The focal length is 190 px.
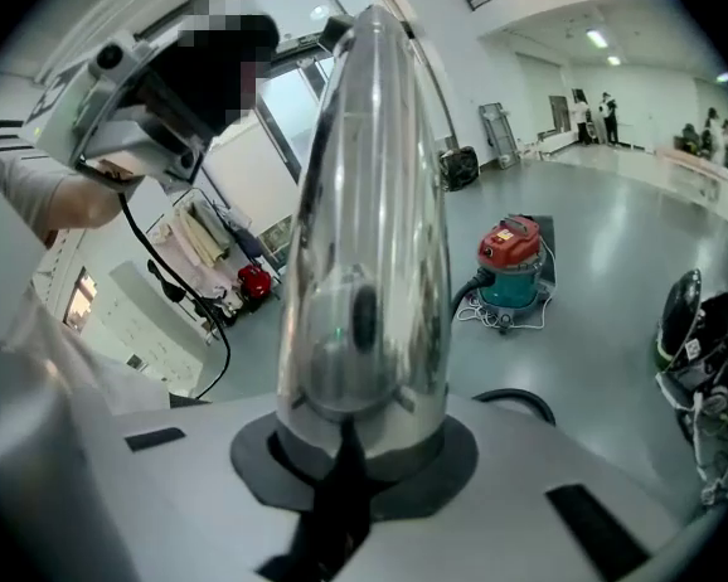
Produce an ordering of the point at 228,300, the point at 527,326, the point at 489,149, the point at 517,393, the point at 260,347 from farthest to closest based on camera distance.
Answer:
1. the point at 489,149
2. the point at 228,300
3. the point at 260,347
4. the point at 527,326
5. the point at 517,393

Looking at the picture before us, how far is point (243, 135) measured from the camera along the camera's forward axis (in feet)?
5.51

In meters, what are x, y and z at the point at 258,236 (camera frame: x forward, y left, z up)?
(2.436, 1.491, 0.774)

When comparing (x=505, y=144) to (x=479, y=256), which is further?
(x=505, y=144)

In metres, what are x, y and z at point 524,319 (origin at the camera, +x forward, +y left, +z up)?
(0.822, -0.831, -0.151)

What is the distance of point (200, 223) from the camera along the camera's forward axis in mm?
1486

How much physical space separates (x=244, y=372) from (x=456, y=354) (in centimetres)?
166.8

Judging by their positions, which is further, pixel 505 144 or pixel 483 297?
pixel 505 144

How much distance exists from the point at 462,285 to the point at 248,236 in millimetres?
2063

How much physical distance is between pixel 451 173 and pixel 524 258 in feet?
7.70

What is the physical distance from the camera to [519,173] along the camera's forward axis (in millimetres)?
2138

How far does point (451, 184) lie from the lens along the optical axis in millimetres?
2419

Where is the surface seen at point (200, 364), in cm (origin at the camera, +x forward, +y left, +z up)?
(191.3, 208.8, -96.8)

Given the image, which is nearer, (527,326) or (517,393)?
(517,393)

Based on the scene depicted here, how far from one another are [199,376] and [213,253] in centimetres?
146.8

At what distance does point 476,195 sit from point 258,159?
2793 millimetres

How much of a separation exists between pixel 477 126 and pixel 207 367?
5.20 meters

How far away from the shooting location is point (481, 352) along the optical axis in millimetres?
831

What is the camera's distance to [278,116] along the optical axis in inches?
67.16

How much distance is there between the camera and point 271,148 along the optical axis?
6.147 ft

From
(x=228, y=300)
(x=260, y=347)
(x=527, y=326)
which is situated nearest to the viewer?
(x=527, y=326)

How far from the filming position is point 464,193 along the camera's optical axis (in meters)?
2.28

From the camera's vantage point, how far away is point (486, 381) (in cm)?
72.7
